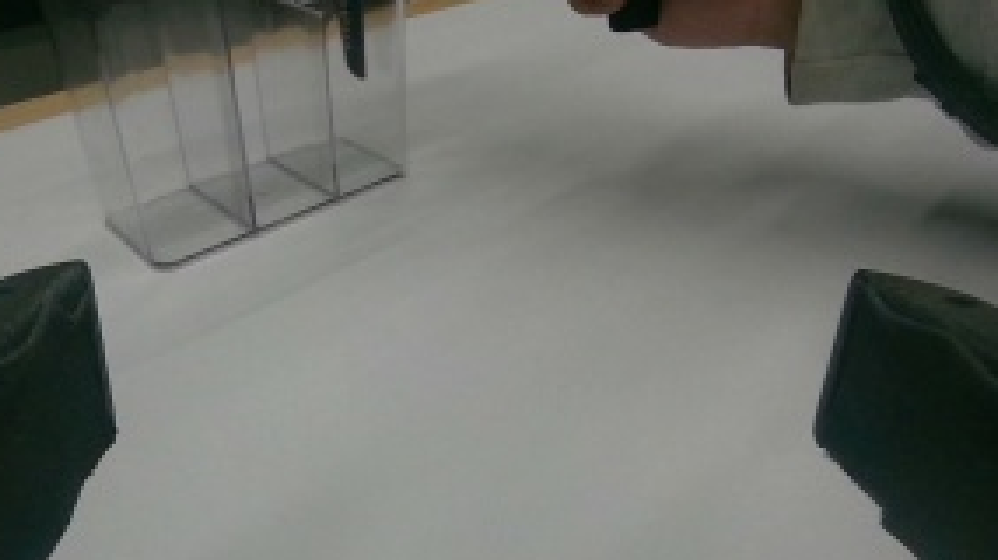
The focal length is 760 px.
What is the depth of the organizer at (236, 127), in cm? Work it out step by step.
Real size ≈ 13.2 cm
Edges: (79, 123), (402, 30)
Apparent size = √((402 − 79)² + (123 − 30)²) = 336 px
Distance = focal length × real size ÷ apparent size = 760 × 13.2 ÷ 336 = 29.9 cm
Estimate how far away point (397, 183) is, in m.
0.353
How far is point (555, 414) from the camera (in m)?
0.227
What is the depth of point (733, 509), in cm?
19.7
